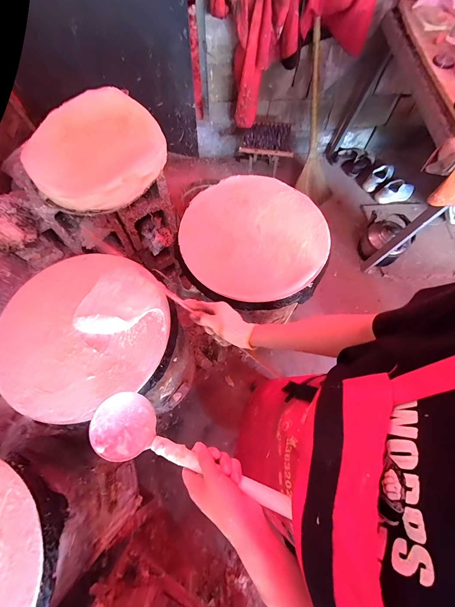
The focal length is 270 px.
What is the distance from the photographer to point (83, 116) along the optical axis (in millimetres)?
787

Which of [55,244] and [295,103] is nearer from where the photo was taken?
[55,244]

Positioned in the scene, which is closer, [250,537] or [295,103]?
[250,537]

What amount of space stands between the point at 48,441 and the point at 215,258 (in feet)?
2.064

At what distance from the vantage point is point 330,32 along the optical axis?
4.216ft

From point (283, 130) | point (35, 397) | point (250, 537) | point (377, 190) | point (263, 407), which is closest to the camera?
point (250, 537)

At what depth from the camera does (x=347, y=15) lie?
1.185 metres

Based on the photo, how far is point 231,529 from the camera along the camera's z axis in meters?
0.292

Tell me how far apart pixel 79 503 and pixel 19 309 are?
1.464 ft

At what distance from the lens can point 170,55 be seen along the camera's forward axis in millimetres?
1137

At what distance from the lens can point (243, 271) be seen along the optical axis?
64.8 cm

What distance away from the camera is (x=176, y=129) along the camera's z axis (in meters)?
1.457

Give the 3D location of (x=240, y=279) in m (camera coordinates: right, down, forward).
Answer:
(0.031, -0.056, 0.639)

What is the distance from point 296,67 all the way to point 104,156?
127.2 cm

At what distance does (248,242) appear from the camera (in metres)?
0.675

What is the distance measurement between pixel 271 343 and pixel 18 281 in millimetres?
902

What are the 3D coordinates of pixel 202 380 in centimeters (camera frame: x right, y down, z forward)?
(-12.5, 39.1, 135.8)

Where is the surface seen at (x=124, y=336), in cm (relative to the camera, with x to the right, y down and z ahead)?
(-22.2, 7.1, 57.7)

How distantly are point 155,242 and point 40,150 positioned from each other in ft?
1.472

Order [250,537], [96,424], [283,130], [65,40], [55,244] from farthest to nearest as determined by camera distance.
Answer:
[283,130] > [65,40] > [55,244] > [96,424] > [250,537]

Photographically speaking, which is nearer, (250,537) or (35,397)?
(250,537)

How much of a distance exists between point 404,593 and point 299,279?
529 mm

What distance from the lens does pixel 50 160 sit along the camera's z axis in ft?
2.449
